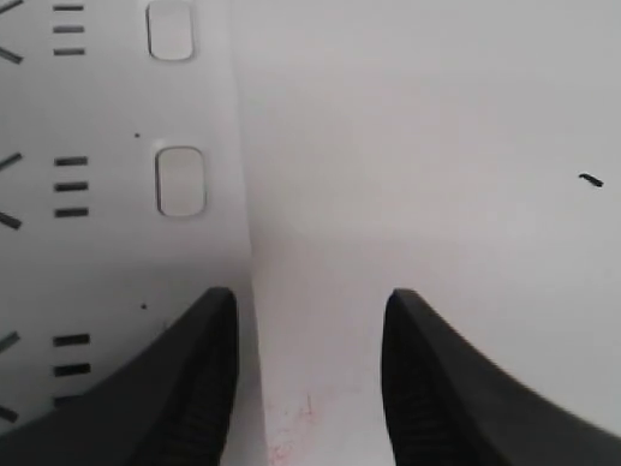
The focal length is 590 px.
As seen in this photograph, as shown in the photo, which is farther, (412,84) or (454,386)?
(412,84)

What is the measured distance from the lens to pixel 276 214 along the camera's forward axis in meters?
0.186

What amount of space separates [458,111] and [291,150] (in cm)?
6.2

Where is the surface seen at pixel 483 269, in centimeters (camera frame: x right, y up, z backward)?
(5.6, -1.2, -19.5)

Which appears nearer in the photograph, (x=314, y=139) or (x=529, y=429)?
(x=529, y=429)

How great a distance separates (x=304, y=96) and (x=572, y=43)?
0.105 m

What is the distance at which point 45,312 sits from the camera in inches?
5.14

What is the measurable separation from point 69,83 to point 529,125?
0.496 feet

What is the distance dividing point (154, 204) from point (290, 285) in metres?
0.055

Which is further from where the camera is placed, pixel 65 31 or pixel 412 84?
pixel 412 84

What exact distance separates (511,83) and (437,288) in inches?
3.17

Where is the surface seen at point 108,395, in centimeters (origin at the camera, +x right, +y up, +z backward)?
(-2.7, -2.1, -8.0)

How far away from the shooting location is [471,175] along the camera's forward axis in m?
0.201

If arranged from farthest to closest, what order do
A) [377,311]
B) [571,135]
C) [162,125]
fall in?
[571,135]
[377,311]
[162,125]

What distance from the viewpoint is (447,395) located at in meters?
0.082

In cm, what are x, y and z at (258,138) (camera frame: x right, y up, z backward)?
(-1.7, 3.1, -19.0)

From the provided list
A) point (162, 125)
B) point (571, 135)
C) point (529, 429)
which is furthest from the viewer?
point (571, 135)

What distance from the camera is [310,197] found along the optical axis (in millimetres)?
190

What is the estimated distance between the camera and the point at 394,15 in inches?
8.24

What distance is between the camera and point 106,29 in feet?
0.505

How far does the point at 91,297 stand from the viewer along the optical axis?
0.438ft

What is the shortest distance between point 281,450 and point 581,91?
0.528ft

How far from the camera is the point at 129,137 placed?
14.7 centimetres
